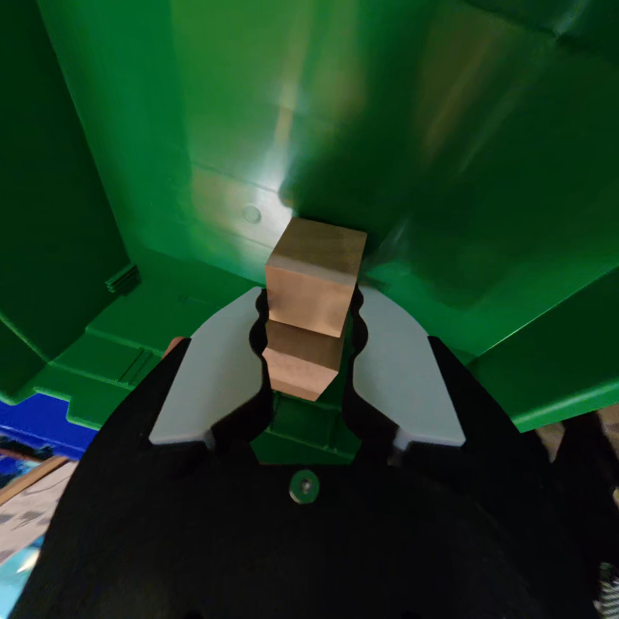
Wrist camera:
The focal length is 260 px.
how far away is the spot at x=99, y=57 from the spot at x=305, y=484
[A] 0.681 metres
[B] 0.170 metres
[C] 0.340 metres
B
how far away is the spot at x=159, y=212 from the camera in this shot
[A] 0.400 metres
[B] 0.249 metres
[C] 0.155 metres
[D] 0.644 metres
C
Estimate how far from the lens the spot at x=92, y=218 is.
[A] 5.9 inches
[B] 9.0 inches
A
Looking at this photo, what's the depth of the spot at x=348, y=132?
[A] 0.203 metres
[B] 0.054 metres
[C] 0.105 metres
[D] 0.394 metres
C
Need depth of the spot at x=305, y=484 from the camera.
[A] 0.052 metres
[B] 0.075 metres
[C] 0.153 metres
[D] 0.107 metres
A
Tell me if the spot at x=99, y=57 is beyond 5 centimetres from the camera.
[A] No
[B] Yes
B
